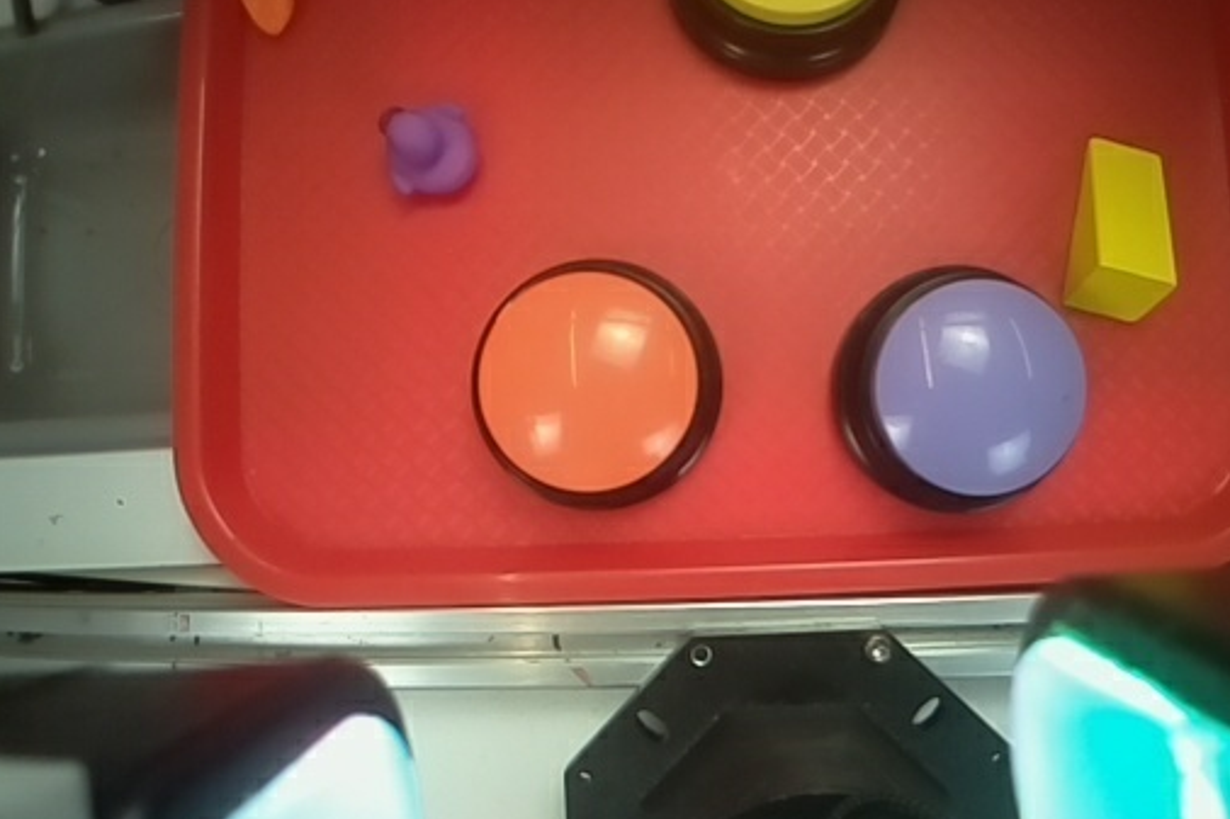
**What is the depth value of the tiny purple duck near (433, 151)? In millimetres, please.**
Roughly 270 mm.

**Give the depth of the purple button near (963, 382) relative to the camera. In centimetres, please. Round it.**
About 26 cm.

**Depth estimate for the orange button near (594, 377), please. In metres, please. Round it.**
Roughly 0.25 m from the viewpoint.

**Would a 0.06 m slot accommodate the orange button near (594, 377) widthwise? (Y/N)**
N

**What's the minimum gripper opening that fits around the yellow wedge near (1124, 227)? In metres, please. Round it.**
Probably around 0.03 m.

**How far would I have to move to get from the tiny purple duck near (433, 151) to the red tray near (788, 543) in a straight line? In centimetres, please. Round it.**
Just about 18 cm.

